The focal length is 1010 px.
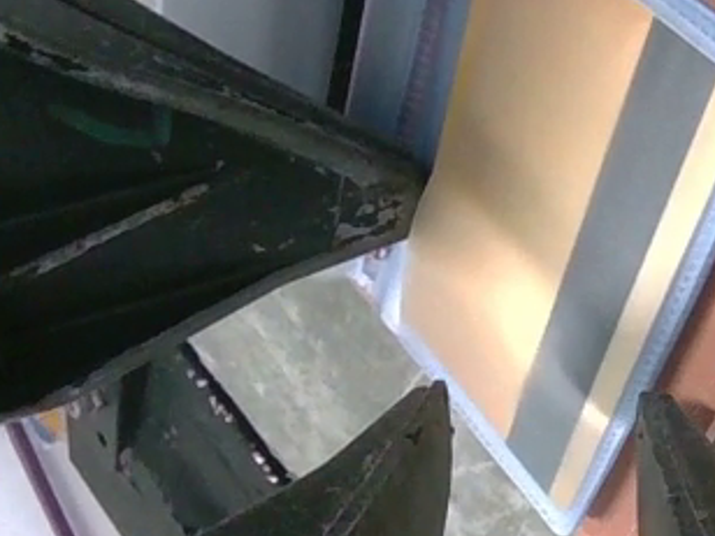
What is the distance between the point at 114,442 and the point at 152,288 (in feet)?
0.69

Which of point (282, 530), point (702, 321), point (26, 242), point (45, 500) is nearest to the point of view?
point (282, 530)

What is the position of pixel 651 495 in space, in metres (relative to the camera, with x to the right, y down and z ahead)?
(0.032, 0.025, 0.105)

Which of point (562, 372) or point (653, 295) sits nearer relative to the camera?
point (653, 295)

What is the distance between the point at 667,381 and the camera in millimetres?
144

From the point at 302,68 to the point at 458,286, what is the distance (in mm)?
48

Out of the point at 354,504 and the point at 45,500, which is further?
the point at 45,500

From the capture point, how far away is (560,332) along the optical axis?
0.16 metres

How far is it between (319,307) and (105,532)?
0.24 meters

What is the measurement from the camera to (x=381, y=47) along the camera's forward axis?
0.17 meters

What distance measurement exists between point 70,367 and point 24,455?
332mm

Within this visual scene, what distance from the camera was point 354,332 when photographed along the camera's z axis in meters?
0.23

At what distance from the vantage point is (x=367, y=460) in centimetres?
11.1

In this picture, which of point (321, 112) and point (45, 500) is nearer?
point (321, 112)

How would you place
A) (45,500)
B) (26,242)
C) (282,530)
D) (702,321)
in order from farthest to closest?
(45,500), (26,242), (702,321), (282,530)

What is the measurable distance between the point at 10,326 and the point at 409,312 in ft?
0.22

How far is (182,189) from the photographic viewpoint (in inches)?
6.46

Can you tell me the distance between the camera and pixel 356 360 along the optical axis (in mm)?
237

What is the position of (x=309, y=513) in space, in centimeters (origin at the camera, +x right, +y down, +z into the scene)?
(-0.4, 2.3, 9.7)

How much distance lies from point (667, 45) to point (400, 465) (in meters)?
0.06

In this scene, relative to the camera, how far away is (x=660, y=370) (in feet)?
0.47

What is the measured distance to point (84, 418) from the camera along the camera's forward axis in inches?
15.47

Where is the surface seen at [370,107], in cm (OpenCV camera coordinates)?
(0.3, -2.8, 18.1)
